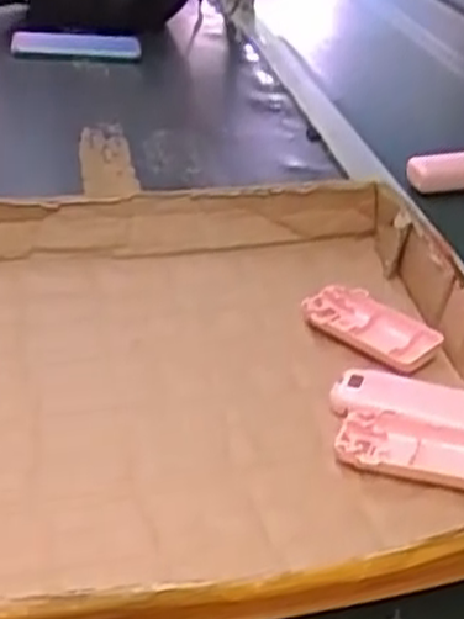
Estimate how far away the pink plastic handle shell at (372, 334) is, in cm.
65.4
